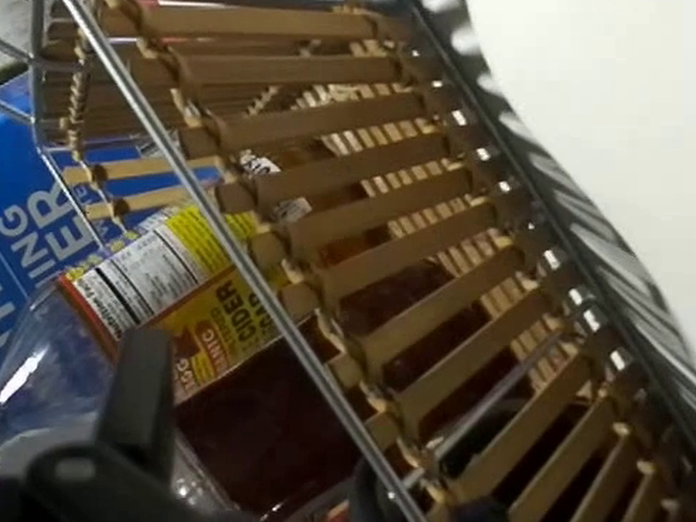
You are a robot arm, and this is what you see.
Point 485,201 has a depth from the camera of 33 centimetres.
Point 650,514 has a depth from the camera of 32 centimetres.
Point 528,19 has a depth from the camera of 29 centimetres.
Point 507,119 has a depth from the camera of 33 centimetres.
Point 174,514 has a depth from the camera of 10 centimetres.
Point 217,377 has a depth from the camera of 42 centimetres.
